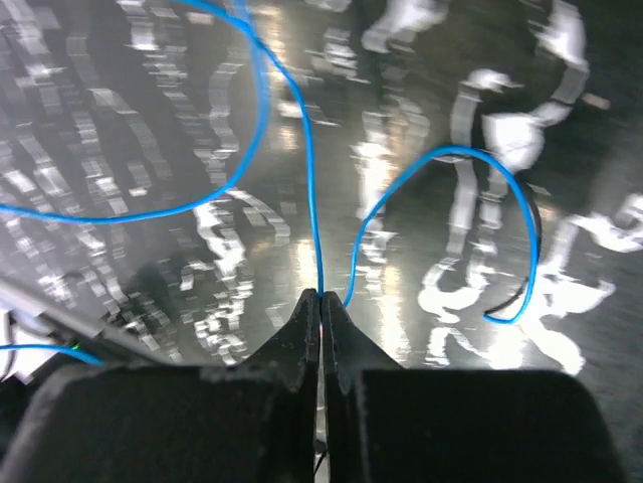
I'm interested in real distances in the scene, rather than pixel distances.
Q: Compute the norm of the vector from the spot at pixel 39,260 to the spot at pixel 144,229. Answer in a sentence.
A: Measured in 3D, the distance from the spot at pixel 39,260 to the spot at pixel 144,229 is 239 millimetres.
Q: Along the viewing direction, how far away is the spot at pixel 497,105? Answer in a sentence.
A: Looking through the camera, the spot at pixel 497,105 is about 117 millimetres away.
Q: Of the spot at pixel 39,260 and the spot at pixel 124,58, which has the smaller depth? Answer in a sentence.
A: Between the spot at pixel 39,260 and the spot at pixel 124,58, the one more in the foreground is the spot at pixel 124,58.
